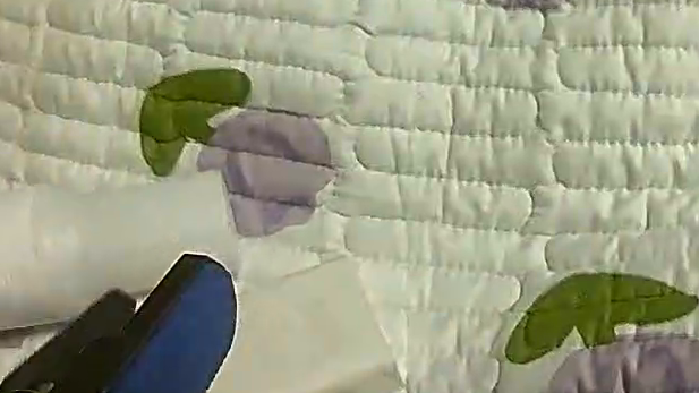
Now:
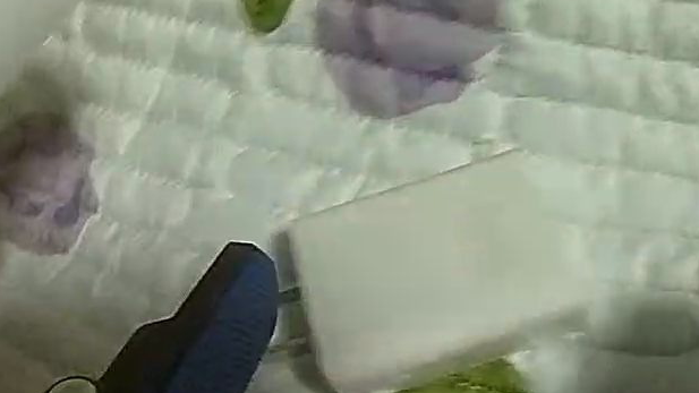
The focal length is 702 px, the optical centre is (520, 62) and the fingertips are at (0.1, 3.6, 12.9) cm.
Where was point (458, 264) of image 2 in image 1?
[309, 341]
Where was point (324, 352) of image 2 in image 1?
out of view
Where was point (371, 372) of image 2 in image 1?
out of view
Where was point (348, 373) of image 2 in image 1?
out of view
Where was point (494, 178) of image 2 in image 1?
[333, 277]
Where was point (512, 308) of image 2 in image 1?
[350, 373]
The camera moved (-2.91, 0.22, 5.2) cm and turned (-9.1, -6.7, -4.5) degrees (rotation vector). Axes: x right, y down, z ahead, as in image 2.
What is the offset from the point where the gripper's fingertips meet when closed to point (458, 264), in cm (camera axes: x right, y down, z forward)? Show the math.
Same point in image 1: (309, 341)
Lens distortion: too large to triangulate
Depth: about 13.1 cm
Right of the camera = (x - centre x) * depth / focal length = (458 - 520) * 13.1 / 702 = -1.2 cm
Down from the camera = (y - centre y) * depth / focal length = (264 - 62) * 13.1 / 702 = 3.8 cm
Offset = (right, down, depth) - fingertips = (-1.2, 3.8, 13.1) - (0.1, 3.6, 12.9) = (-1.3, 0.2, 0.2) cm
Between the fingers? yes
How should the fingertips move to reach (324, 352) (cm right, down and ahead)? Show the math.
Same point in image 1: out of view, so can't triangulate
Depth: about 12.2 cm
Right of the camera: about -3.7 cm
Down from the camera: about 5.5 cm
Offset = (right, down, depth) - fingertips = (-3.7, 5.5, 12.2) - (0.1, 3.6, 12.9) = (-3.8, 1.9, -0.7) cm
Between the fingers? maybe
